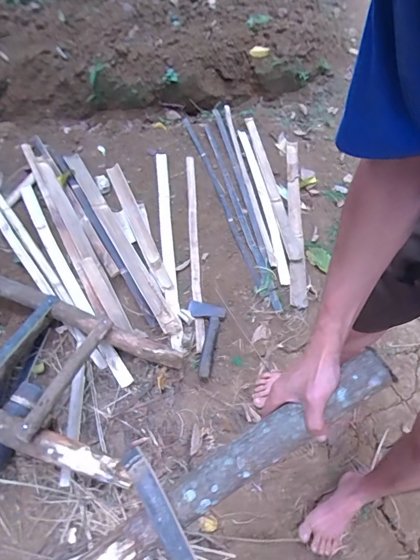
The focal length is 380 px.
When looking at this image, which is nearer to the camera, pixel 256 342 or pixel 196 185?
pixel 256 342

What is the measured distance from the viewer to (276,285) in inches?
53.27

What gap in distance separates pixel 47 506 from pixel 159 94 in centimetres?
222.8

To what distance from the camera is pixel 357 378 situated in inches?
18.19

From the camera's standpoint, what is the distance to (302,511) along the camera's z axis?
0.98 metres

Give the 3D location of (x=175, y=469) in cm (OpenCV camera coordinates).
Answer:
(-9.3, 50.9, 100.5)

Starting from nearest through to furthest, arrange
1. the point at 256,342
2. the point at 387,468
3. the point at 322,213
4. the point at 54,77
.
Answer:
the point at 387,468 → the point at 256,342 → the point at 322,213 → the point at 54,77

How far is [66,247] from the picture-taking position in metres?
1.41

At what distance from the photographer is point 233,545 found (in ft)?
3.05

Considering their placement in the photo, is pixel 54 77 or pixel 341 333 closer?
pixel 341 333

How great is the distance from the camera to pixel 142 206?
1577 millimetres

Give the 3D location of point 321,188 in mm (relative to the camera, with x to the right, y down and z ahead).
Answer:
(492, -401, 1694)

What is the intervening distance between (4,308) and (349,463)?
46.11 inches

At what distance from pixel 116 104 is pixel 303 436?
2.43m

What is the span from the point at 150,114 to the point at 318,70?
41.55 inches

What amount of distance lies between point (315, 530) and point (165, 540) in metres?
0.63

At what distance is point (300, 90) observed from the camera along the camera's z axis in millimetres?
2388

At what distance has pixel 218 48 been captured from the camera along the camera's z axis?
2.40m

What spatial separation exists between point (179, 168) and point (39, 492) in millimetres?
1317

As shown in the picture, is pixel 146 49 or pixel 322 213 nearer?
pixel 322 213

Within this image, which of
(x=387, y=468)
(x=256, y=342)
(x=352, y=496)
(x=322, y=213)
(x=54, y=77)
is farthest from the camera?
(x=54, y=77)

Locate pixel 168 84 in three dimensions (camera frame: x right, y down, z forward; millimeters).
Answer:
(-254, -1191, 2373)

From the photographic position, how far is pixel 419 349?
122.7cm
